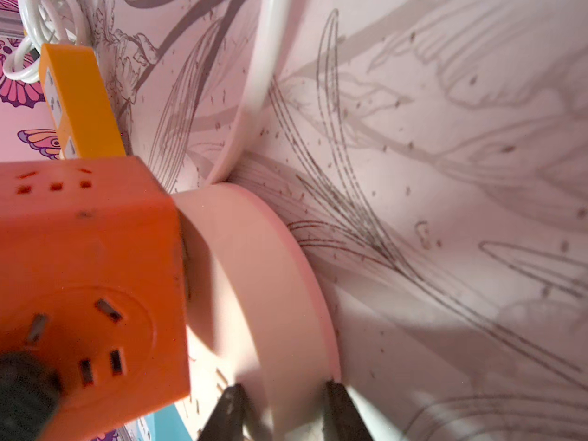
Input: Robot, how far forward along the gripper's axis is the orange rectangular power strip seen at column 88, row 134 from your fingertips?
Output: about 6.5 in
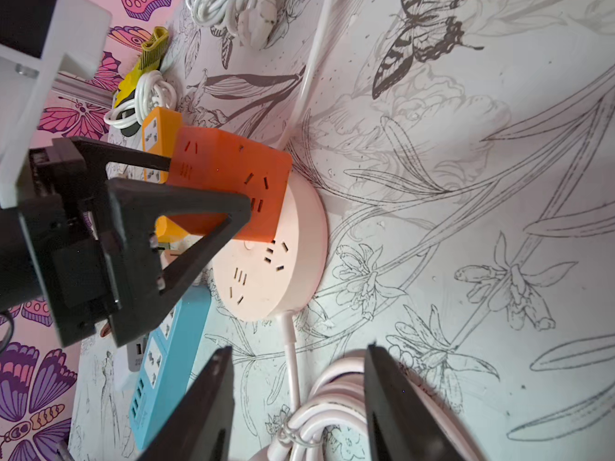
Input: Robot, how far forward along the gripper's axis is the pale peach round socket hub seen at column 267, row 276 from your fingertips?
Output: about 4.1 in
